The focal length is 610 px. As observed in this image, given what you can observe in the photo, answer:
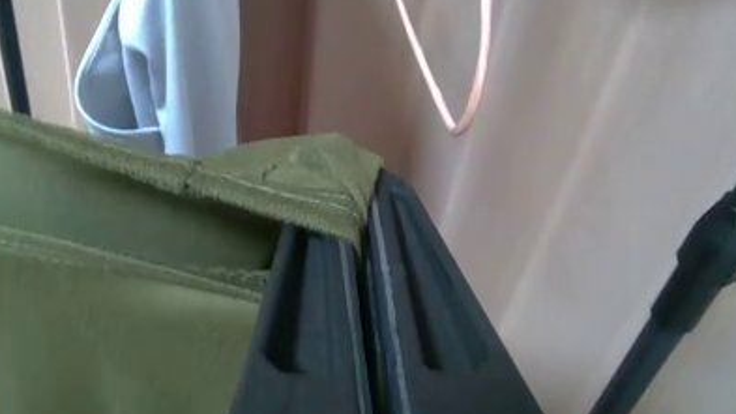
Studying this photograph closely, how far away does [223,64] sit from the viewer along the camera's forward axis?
0.384m

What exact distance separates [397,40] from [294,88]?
6.21 inches

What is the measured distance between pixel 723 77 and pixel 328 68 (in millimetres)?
384

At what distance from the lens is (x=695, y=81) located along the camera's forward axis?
55.8 cm

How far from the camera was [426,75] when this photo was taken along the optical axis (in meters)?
0.661

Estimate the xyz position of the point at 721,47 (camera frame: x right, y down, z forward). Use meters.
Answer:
(0.293, -0.133, 0.536)

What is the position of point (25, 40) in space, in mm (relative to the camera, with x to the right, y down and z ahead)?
(-522, -255, 879)

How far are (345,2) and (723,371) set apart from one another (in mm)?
584

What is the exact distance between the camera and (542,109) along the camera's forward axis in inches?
24.88

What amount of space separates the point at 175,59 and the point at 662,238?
1.730 ft

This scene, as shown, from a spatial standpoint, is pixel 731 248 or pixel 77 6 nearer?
pixel 731 248

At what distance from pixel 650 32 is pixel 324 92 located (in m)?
0.342

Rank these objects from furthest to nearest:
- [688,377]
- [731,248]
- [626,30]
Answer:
[688,377] > [626,30] > [731,248]

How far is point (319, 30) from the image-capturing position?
2.228 feet

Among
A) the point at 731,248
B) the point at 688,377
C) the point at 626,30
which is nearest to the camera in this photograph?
the point at 731,248

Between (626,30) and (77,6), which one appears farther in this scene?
(77,6)

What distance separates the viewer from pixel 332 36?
26.66 inches

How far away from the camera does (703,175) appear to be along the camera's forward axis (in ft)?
1.969

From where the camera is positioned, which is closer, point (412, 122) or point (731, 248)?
point (731, 248)

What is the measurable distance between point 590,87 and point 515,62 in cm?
7.3

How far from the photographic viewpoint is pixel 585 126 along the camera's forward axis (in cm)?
62.2

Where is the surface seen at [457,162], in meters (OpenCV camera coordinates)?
(0.100, -0.051, 0.709)

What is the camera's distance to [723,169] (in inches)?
23.20
